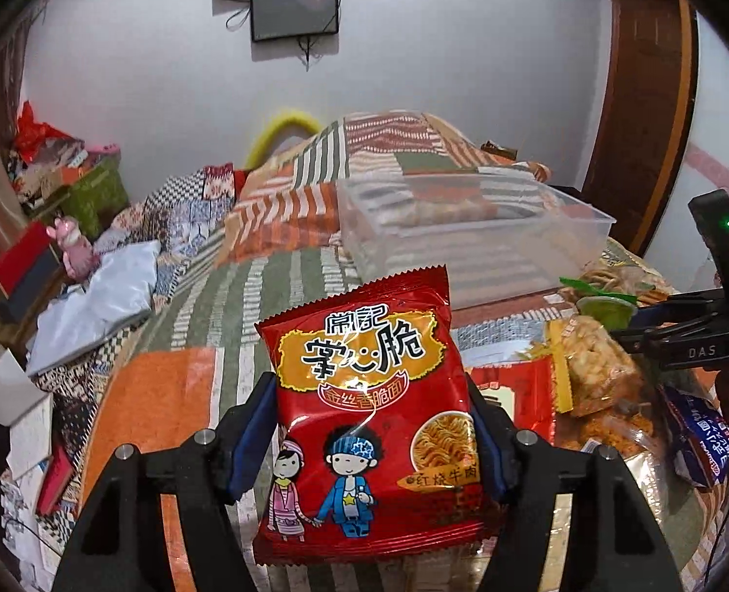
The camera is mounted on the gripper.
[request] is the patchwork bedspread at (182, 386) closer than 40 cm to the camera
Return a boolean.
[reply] True
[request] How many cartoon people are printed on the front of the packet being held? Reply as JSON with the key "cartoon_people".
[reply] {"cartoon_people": 2}
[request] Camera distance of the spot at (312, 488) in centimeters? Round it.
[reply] 8
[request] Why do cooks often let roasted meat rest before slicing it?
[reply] Resting helps the meat hold on to more of its juices when it is cut.
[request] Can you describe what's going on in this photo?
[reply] A gripper is holding up a snack packet in front of a surface covered with a striped, patchwork-style cloth. An open plastic container sits behind it, and several other packaged foods are piled to the right. The room has pale walls, a brown door and assorted items stacked on the left.
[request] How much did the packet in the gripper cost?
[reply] I can't tell its price from the photo.
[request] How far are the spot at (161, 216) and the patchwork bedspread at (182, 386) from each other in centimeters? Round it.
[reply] 82
